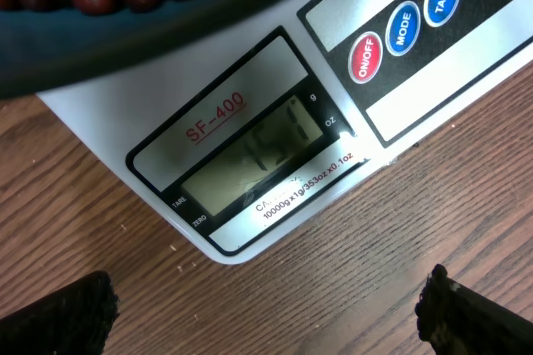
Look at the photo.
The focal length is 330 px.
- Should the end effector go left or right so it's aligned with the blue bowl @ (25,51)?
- left
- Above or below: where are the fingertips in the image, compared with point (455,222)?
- below
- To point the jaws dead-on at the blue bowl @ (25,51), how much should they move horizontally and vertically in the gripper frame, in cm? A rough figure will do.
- left by 8 centimeters, up by 6 centimeters
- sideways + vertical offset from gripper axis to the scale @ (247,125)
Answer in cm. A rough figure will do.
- left by 1 centimeter, up by 4 centimeters
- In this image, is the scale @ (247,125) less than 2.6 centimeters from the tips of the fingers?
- no
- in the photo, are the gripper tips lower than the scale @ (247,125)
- yes
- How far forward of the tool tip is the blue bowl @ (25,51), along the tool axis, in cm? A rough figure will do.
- 4 centimeters
